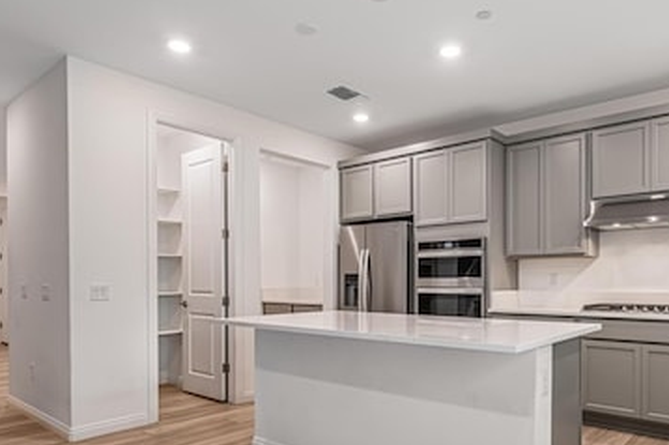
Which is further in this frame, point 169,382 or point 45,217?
point 169,382

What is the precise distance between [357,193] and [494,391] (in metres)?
3.58

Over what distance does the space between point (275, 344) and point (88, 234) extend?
1.69m

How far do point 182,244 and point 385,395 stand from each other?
11.5ft

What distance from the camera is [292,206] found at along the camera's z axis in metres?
6.47

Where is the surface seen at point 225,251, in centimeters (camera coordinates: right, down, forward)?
(-100, 30, 470)

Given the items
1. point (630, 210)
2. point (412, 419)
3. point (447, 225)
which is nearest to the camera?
point (412, 419)

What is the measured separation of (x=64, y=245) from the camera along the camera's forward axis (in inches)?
147

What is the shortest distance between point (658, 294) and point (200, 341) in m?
4.22

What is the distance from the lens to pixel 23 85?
14.6 ft

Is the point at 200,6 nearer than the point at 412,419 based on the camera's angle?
No

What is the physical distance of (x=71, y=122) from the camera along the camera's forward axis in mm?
3815

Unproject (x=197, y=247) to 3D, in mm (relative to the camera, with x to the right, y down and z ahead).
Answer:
(-1351, 286, 5084)

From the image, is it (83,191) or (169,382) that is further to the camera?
(169,382)

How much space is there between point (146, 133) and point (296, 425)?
8.55 ft

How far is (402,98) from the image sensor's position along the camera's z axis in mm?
4407

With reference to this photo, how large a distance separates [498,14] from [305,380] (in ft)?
8.12

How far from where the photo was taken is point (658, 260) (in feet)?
12.4

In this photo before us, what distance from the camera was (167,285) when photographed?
569 centimetres

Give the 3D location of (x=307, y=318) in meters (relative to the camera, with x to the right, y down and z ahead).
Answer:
(-0.16, 0.62, 3.09)

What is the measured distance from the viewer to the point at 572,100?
13.9 feet

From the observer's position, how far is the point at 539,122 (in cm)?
465

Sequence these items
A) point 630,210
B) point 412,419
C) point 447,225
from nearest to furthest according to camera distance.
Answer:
1. point 412,419
2. point 630,210
3. point 447,225
